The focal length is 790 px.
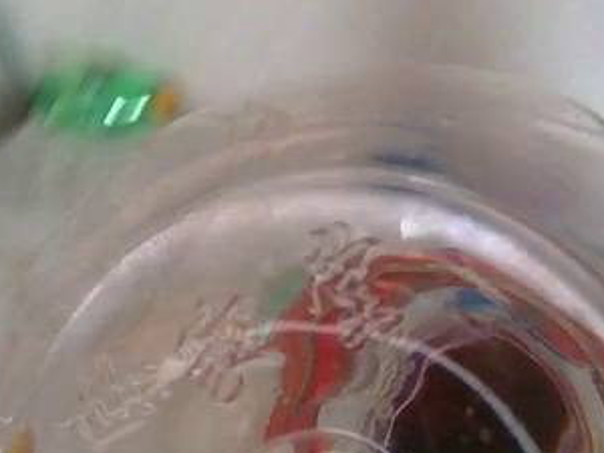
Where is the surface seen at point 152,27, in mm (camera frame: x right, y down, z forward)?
(-147, -196, 777)

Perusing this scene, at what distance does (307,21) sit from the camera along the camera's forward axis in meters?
0.67

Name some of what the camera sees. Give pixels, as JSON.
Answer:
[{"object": "clear red-labelled plastic bottle", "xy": [397, 395]}]

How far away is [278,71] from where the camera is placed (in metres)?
0.73

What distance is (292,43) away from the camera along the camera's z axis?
0.69m

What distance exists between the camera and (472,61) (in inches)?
24.06

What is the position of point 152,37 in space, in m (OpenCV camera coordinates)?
(-0.149, -0.189, 0.787)

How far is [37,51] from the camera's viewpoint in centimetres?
91.0

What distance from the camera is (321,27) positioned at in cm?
66.4

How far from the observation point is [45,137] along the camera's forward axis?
870 mm

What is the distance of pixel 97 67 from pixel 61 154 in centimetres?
10.6

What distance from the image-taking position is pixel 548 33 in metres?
0.56
